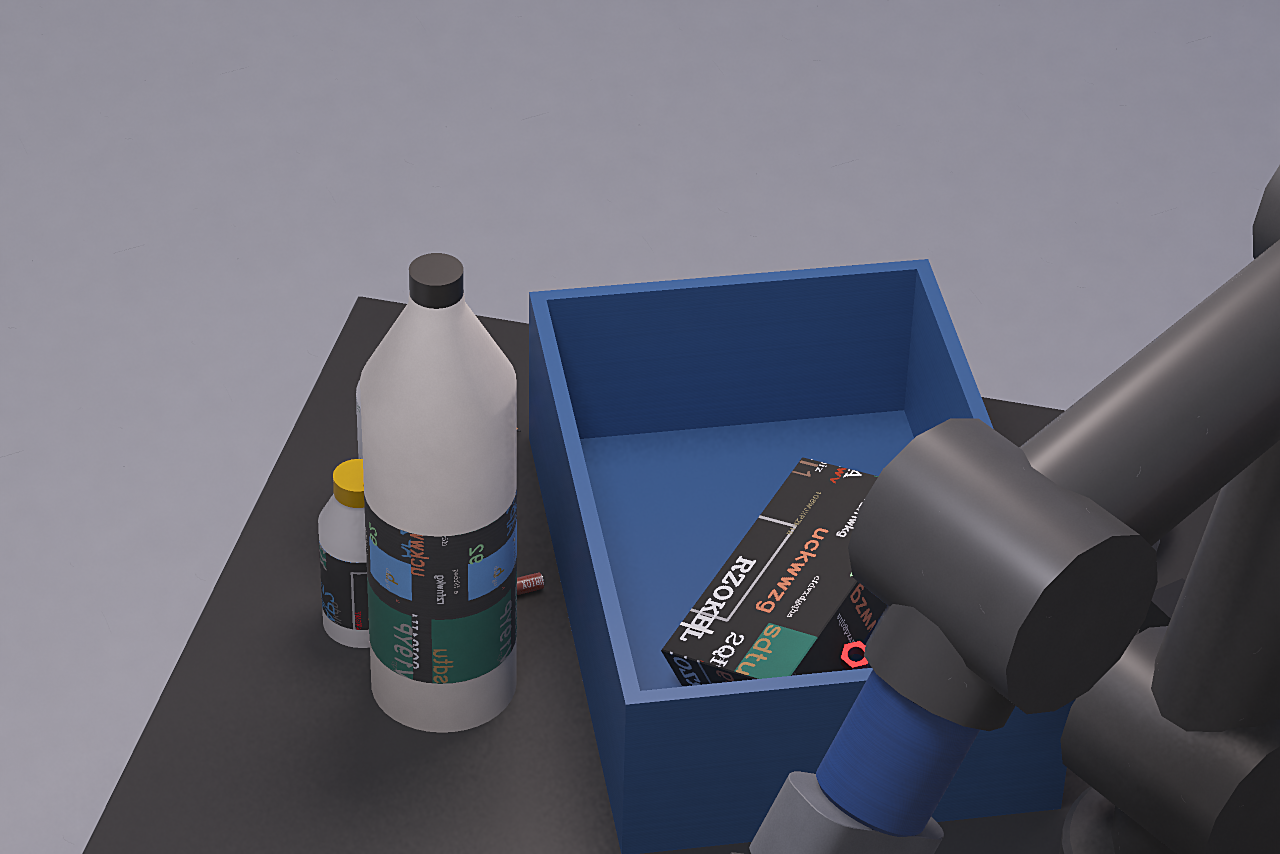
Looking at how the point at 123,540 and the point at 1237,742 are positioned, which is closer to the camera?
the point at 1237,742

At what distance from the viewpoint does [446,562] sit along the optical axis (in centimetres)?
197.5

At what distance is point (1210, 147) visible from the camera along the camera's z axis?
3.614 m

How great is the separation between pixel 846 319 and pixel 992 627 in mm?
663

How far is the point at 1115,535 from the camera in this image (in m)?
1.604

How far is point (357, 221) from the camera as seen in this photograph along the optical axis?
348.0 centimetres

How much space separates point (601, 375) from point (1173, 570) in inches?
15.20

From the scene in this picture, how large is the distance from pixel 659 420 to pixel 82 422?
3.581 ft

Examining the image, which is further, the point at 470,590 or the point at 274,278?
the point at 274,278

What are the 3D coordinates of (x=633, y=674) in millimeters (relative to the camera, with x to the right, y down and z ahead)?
(-4, 138, 1929)

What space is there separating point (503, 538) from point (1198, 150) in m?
1.783

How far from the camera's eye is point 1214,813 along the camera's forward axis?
6.049 feet

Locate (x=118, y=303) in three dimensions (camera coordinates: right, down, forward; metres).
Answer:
(-0.507, -0.120, 3.367)

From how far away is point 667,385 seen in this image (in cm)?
225.4

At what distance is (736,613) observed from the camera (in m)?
2.063

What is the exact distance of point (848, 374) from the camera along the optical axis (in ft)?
7.460
